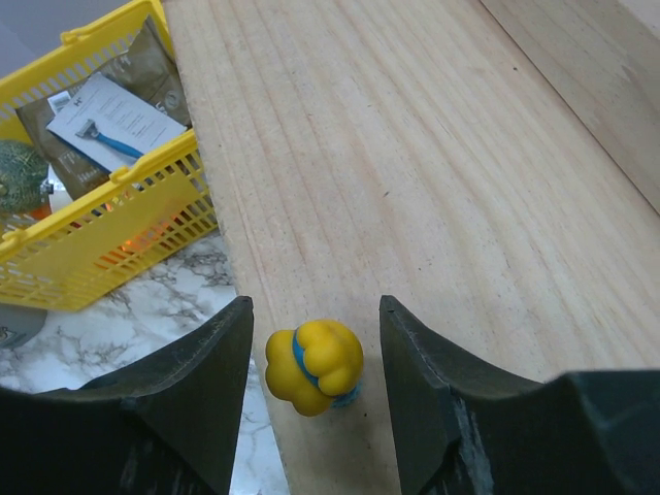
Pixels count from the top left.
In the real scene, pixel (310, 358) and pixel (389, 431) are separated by 6.1 centimetres, point to point.
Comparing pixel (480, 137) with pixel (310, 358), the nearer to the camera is pixel (310, 358).
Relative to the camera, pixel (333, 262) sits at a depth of 18.9 centimetres.
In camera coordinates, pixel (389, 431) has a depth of 15.7 centimetres.
